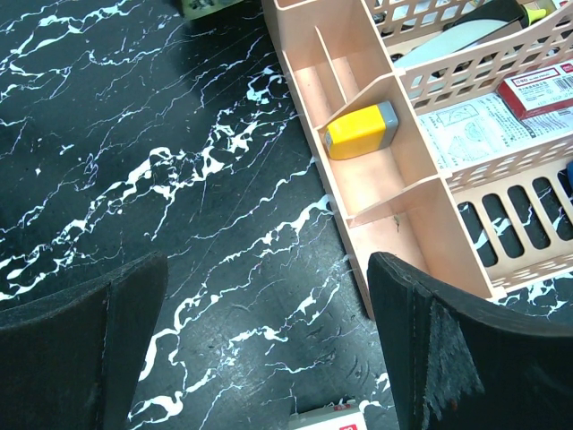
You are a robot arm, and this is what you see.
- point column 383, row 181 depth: 29.3 centimeters.
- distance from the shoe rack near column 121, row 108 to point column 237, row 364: Not found.
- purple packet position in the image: Not visible.
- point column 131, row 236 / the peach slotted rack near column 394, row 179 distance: 23.9 centimeters.
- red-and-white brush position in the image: Not in frame.
